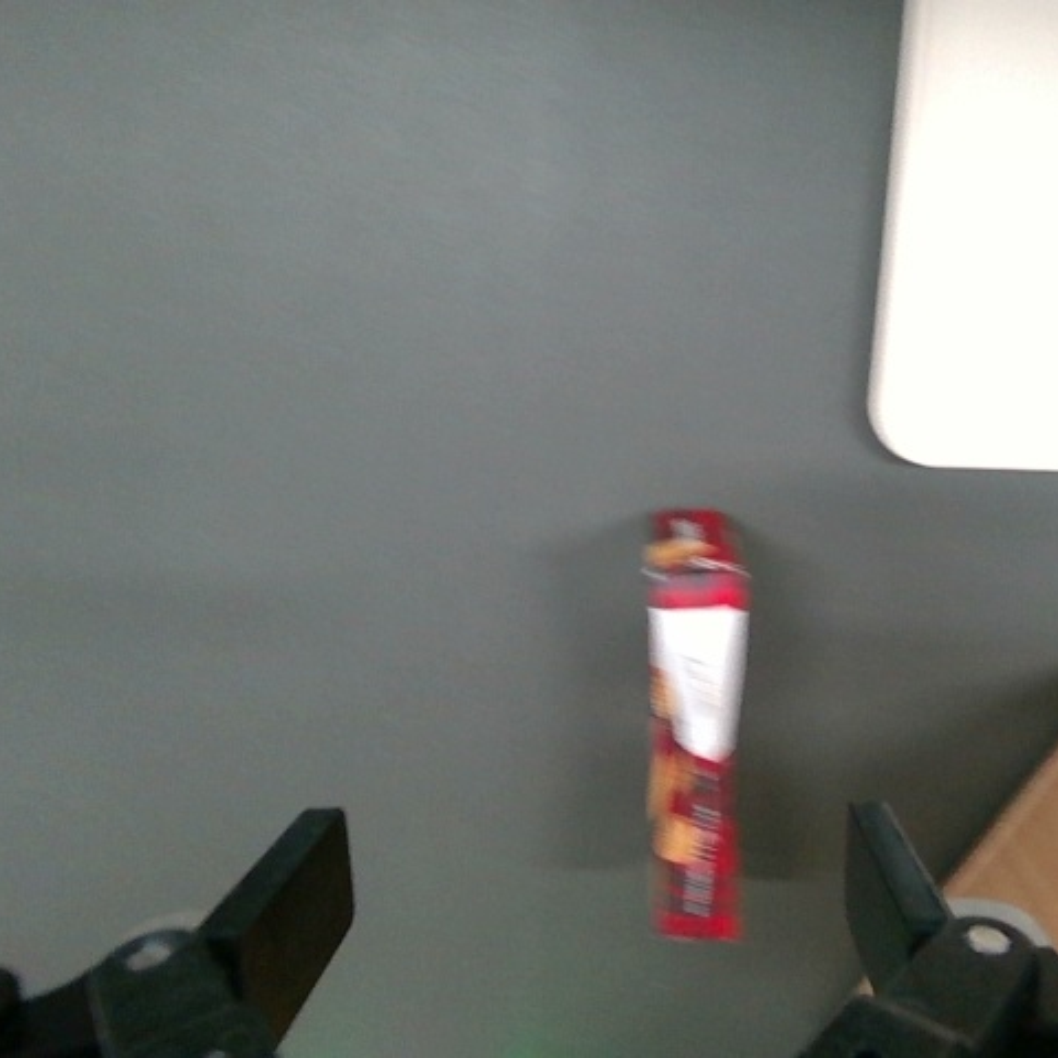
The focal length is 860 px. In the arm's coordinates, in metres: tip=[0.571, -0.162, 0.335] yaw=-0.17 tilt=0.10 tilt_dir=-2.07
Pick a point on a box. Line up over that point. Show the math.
Box: pixel (697, 752)
Where the gripper would land: (648, 479)
Offset right in the image ≈ 0.025 m
Offset up in the image ≈ -0.112 m
Image right, in the arm's axes = (cos(yaw), sin(yaw)) = (cos(-0.17), sin(-0.17)) = (0.986, -0.169)
Image up, in the arm's axes = (-sin(yaw), cos(yaw)) = (0.169, 0.986)
Move = offset right × image right + offset up × image up = 0.025 × (0.986, -0.169) + (-0.112) × (0.169, 0.986) = (0.006, -0.115) m
Goal = tip + move = (0.571, -0.162) + (0.006, -0.115) = (0.577, -0.277) m
Length of the move = √(0.006² + (-0.115)²) = 0.115 m
Lined up before moving (within 0.02 m)? 0.115 ≥ 0.02, so no
